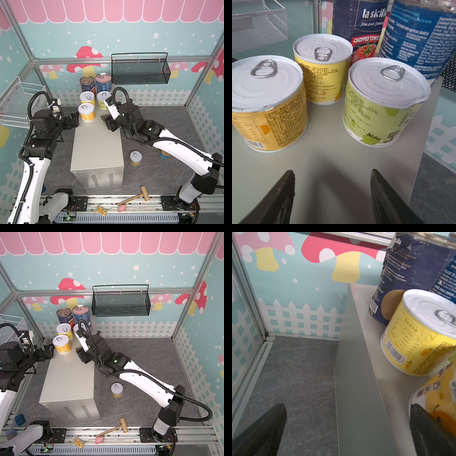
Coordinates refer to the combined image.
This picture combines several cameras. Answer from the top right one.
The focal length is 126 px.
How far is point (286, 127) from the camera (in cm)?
11.4
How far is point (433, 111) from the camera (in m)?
0.181
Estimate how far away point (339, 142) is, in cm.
14.2
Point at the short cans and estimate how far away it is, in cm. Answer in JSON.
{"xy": [257, 101], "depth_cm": 9.4}
